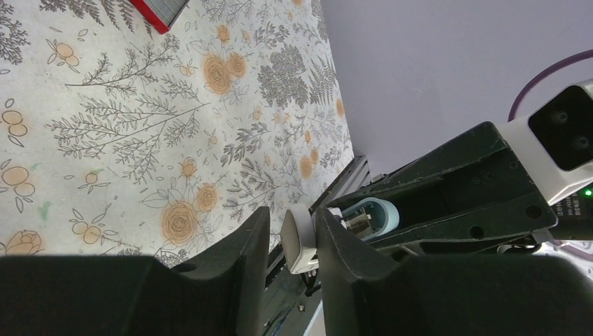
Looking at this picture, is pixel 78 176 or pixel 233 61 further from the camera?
pixel 233 61

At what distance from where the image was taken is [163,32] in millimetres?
279

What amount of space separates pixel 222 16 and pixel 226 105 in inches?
4.27

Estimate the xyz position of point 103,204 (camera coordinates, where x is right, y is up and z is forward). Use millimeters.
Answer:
(-150, -25, 229)

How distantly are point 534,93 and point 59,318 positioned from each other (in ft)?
2.48

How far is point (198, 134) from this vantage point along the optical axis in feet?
1.03

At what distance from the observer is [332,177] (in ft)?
1.97

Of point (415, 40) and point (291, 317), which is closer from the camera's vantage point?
point (291, 317)

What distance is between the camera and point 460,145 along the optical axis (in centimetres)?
19.3

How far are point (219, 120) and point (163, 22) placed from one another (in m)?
0.11

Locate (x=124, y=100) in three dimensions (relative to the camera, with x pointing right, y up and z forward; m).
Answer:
(-0.145, 0.059, 0.250)

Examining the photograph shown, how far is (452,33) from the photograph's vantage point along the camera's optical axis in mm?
598

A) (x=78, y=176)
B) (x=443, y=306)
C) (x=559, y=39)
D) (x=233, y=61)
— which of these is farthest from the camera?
(x=559, y=39)

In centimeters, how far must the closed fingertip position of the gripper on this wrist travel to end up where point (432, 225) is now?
8.4

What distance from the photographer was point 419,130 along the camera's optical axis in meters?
0.70

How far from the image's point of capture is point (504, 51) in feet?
1.89

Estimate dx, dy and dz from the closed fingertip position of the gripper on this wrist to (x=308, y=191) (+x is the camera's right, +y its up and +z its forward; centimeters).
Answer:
(1.9, -1.5, 35.9)

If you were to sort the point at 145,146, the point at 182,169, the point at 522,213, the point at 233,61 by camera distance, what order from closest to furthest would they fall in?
the point at 522,213 → the point at 145,146 → the point at 182,169 → the point at 233,61

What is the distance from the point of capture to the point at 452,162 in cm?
19.0

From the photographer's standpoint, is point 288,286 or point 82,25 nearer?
point 82,25

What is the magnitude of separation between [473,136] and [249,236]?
0.17m

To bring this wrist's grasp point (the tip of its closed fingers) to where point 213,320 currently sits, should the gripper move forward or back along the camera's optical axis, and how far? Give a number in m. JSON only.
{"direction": "back", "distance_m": 0.094}

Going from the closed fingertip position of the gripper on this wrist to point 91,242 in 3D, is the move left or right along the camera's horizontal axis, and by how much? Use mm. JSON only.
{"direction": "left", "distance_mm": 150}

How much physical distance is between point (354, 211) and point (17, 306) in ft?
0.50

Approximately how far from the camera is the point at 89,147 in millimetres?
223

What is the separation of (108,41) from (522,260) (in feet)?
0.98

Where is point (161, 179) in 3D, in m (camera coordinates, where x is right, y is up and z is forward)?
(-0.124, -0.008, 0.274)
